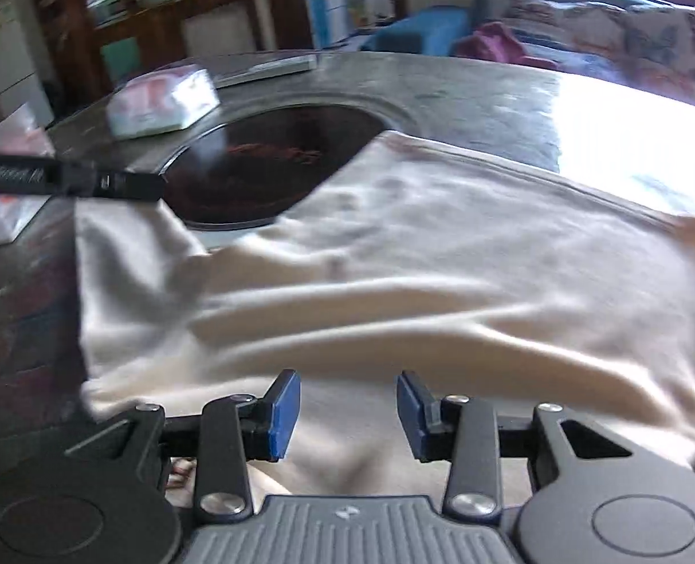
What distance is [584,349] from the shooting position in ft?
0.587

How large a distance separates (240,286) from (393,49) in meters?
1.202

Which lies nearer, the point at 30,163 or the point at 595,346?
the point at 30,163

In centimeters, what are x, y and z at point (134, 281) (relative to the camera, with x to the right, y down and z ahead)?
(-14.0, 0.0, 25.6)

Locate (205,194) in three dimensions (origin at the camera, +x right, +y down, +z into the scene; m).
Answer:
(-0.120, -0.074, 0.344)

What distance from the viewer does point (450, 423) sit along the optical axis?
93mm

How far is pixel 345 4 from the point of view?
9.957 feet

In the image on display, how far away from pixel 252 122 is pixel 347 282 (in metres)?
0.300

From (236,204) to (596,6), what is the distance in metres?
1.686

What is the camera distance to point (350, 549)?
0.048 meters

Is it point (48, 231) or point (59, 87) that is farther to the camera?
point (59, 87)

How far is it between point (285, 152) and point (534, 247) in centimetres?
24.3

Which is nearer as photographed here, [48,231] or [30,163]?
[30,163]

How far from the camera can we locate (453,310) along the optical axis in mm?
210

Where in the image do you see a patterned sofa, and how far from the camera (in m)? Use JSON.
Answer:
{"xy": [633, 34], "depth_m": 1.153}

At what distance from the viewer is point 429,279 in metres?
0.226

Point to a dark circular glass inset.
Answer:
(255, 166)

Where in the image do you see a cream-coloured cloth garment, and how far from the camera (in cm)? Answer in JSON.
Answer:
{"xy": [404, 281], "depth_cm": 22.7}

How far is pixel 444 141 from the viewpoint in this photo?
1.152 ft

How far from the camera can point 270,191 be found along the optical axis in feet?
1.088
